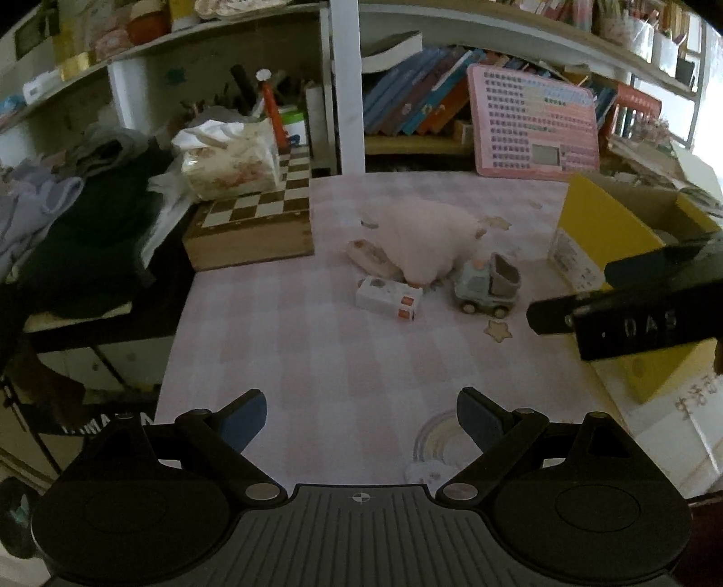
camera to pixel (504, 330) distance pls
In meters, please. Approximately 0.284 m.
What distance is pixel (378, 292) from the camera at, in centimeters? Approximately 30.1 cm.
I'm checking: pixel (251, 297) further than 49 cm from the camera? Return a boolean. False
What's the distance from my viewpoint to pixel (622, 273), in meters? Approximately 0.180 m.
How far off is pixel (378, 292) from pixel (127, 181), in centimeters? Approximately 36.0 cm.
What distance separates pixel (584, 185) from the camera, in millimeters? Approximately 269 mm.
